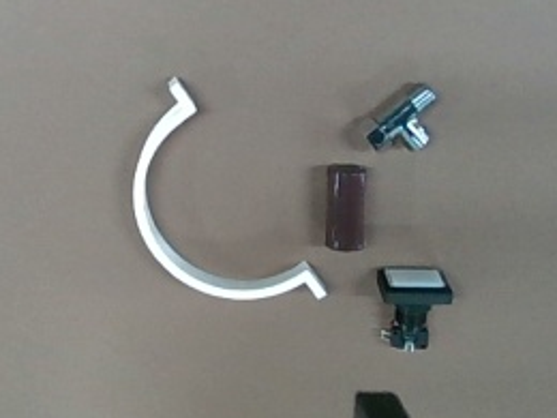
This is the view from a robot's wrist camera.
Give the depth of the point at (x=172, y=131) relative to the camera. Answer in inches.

Close to 24.8 in.

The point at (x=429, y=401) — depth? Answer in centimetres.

Somewhere near 70.6 cm.

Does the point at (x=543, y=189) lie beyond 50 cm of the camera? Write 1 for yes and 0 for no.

1

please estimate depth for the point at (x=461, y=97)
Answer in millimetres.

Somewhere near 639 mm.

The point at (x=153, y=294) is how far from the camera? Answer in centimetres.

Estimated at 66.7 cm.

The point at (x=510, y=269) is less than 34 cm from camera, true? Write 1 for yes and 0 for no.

0

